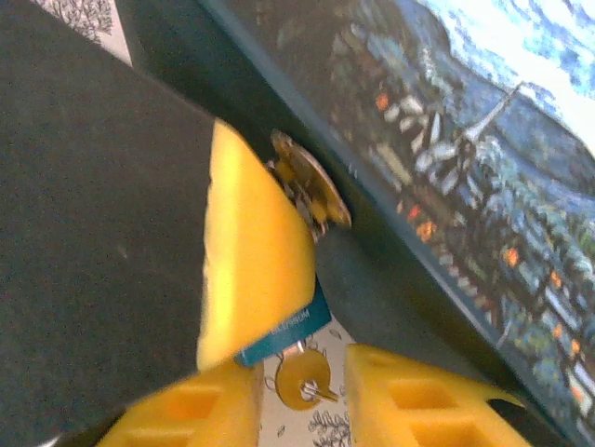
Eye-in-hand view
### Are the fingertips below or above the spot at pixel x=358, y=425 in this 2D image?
Above

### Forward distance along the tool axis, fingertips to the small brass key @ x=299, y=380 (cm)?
1.8 centimetres

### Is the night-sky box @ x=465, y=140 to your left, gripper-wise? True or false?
False

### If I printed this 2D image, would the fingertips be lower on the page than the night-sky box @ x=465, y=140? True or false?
True

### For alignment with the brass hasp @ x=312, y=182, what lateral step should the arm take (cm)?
Right 0.1 centimetres

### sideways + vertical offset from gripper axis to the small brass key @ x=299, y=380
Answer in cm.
Left 0.1 centimetres and down 2.7 centimetres

